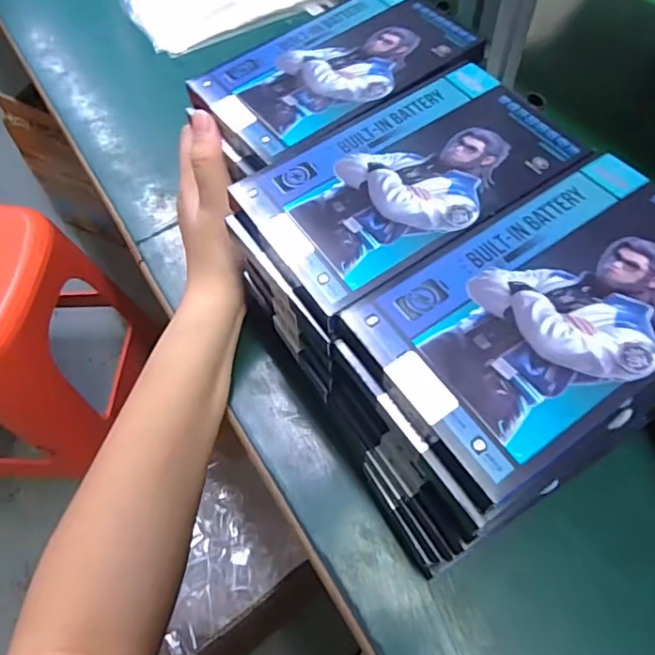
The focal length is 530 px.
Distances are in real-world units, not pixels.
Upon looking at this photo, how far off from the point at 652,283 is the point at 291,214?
165 mm

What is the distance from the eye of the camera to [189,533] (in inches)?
13.44

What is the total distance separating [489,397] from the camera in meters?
0.212

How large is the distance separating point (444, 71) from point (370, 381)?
19.4cm

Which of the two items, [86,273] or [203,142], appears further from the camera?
[86,273]

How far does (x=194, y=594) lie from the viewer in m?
0.708

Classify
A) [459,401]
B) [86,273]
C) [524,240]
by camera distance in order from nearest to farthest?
[459,401]
[524,240]
[86,273]

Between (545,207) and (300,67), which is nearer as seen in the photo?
(545,207)

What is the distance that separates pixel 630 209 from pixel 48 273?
0.770 meters

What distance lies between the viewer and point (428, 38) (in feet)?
1.059

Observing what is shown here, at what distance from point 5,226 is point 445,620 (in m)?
0.793

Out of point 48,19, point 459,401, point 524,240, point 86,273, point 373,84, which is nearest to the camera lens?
point 459,401

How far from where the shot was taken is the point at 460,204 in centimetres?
26.0

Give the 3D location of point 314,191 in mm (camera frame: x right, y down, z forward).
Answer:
(-7, -71, 270)

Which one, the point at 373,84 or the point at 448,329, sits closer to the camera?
the point at 448,329

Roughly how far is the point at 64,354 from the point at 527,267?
1207 mm

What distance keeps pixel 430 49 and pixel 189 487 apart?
1.014ft

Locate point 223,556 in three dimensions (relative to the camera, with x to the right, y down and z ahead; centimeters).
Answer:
(-13.9, 30.3, 73.3)

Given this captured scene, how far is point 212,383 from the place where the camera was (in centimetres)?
34.4

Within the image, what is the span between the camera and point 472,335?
22.5cm

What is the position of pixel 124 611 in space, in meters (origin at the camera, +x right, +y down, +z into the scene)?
(-0.112, 0.155, 0.303)

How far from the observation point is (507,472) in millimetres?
199

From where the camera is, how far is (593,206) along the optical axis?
253 millimetres
